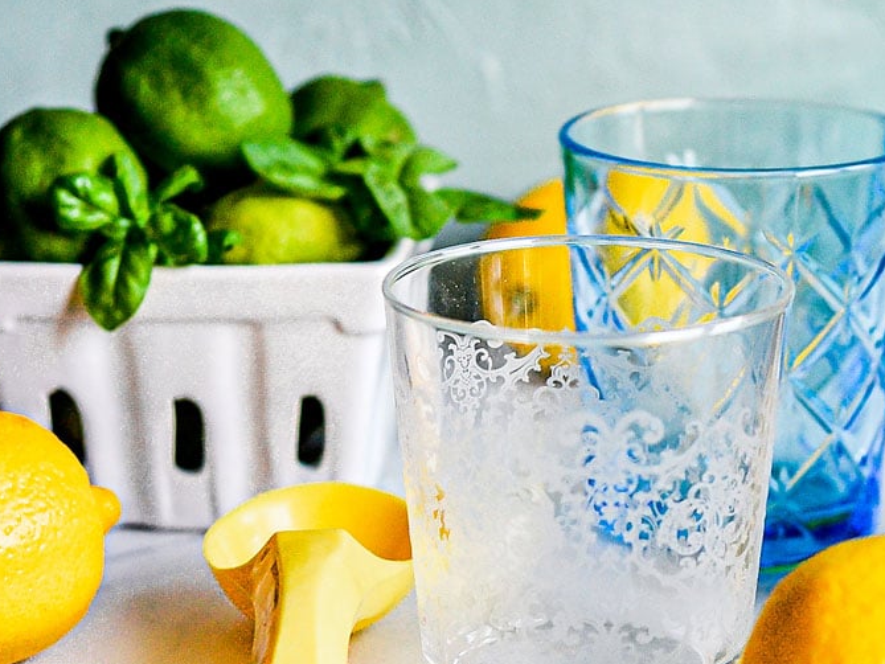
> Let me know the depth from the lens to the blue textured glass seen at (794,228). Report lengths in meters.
The camera sees the blue textured glass seen at (794,228) at a depth of 0.575 meters.
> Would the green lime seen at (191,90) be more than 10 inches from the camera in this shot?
yep
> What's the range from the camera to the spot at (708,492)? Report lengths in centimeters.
The spot at (708,492) lies at roughly 51.1 centimeters from the camera.
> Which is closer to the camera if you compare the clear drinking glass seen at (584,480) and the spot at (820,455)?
In this photo, of the clear drinking glass seen at (584,480) and the spot at (820,455), the one closer to the camera is the clear drinking glass seen at (584,480).
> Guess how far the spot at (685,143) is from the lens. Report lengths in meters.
Looking through the camera, the spot at (685,143) is about 0.644 meters away.
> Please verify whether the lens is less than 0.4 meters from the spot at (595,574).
nope
